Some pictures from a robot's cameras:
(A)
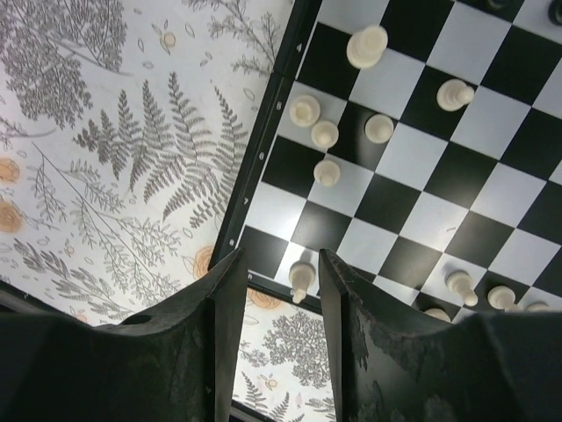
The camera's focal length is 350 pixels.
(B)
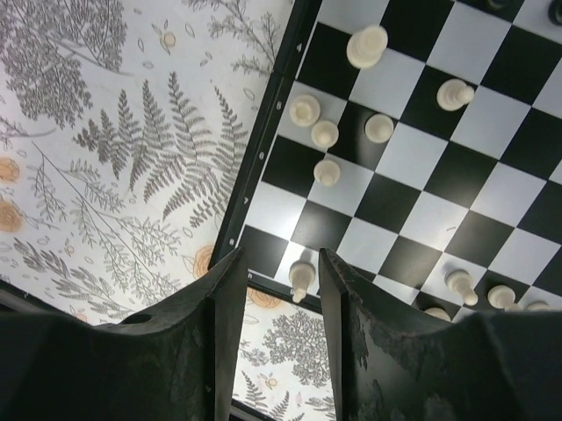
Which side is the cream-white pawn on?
right

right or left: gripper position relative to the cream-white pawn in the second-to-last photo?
left

